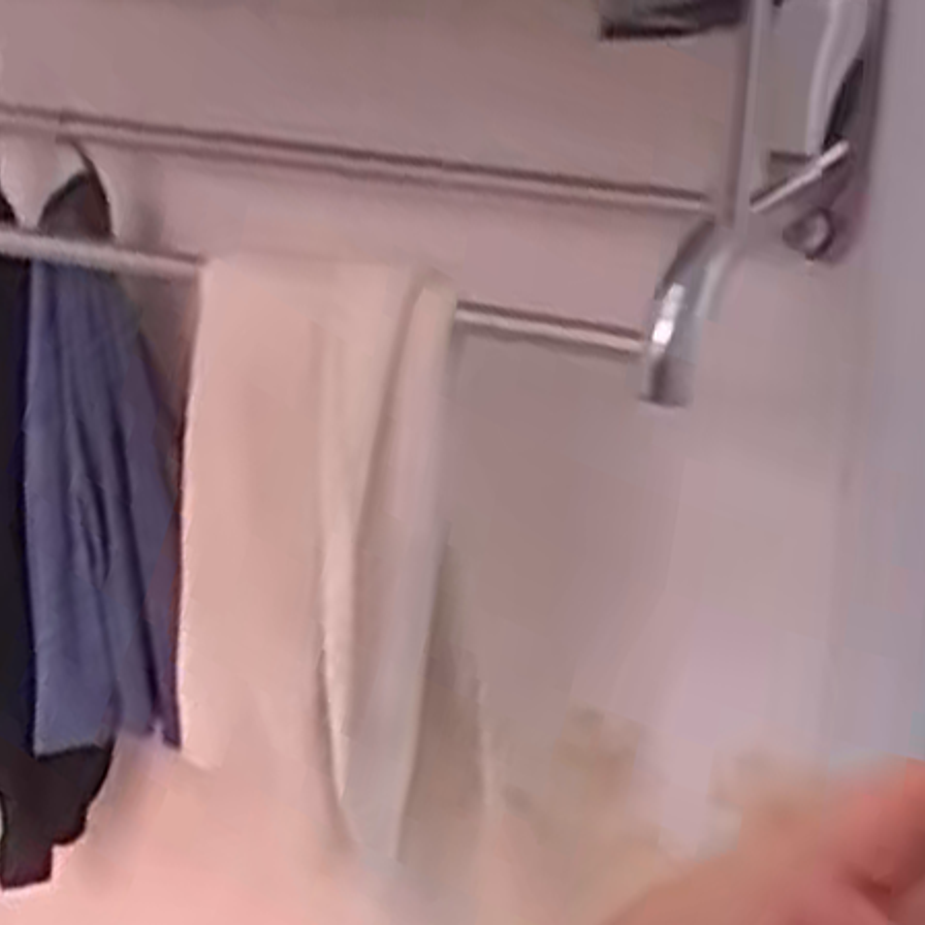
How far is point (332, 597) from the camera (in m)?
0.722
